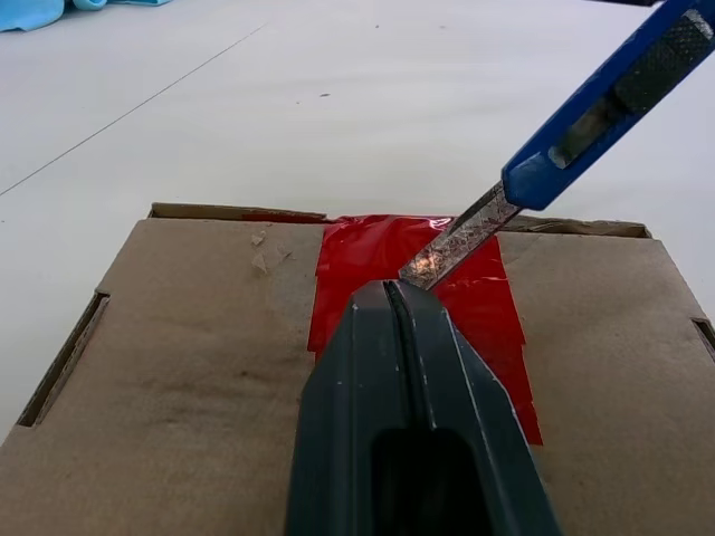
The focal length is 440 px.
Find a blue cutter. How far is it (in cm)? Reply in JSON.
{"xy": [671, 44], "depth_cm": 7.5}
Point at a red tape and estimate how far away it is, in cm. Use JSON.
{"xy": [365, 248], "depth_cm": 11.9}
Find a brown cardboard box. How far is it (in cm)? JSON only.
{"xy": [154, 429], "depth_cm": 8.9}
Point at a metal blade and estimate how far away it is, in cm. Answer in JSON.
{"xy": [493, 211], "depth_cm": 9.4}
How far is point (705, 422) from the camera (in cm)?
9.0
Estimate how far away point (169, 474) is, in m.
0.084
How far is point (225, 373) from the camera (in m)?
0.095
